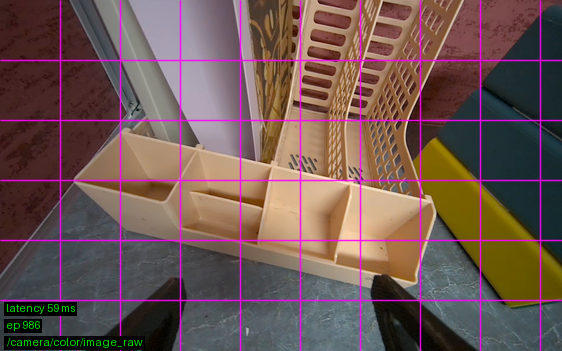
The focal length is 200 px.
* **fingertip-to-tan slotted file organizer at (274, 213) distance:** 14 cm.
